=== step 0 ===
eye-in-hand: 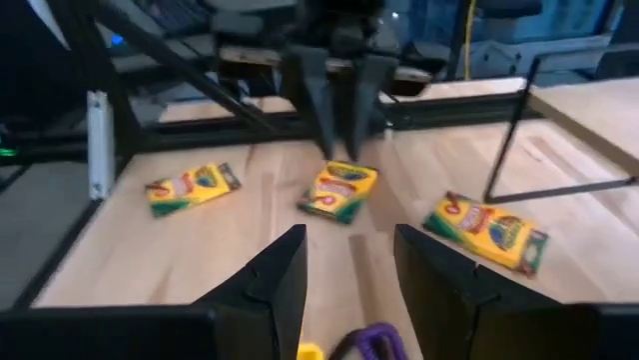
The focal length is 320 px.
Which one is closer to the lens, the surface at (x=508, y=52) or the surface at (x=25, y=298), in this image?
the surface at (x=25, y=298)
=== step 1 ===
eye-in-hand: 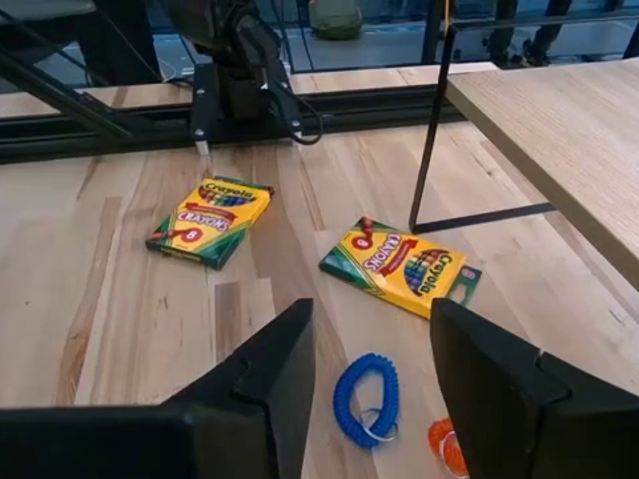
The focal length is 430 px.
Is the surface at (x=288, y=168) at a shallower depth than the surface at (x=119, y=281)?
no
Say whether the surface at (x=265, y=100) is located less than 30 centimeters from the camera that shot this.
no
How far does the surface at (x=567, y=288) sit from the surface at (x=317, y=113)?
32.7 centimeters
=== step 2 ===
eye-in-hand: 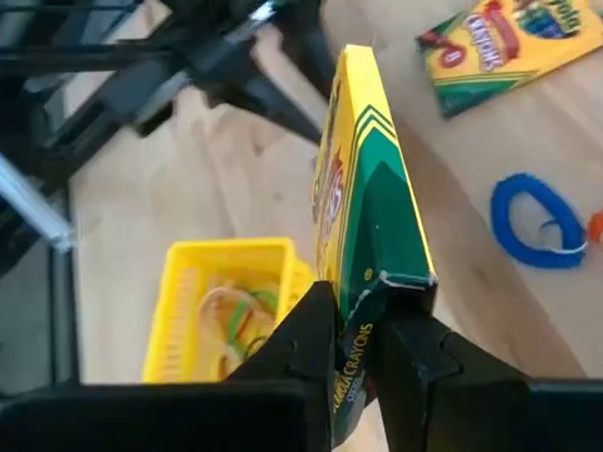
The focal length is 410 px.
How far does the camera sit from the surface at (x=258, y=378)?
5.9 centimeters
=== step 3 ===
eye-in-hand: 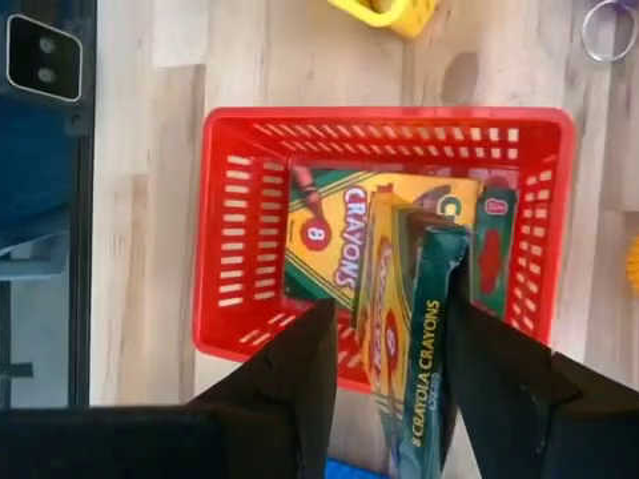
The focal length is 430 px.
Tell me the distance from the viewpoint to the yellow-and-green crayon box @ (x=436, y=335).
9.5 centimeters
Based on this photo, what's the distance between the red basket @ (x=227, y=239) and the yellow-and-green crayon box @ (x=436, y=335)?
13.9 centimeters
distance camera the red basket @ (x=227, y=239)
21.4 centimeters
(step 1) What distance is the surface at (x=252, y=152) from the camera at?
49.4 centimeters
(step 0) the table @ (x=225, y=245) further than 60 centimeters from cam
no
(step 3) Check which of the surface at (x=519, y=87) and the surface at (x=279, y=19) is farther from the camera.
the surface at (x=279, y=19)
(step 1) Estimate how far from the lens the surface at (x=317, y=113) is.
51.4 centimeters
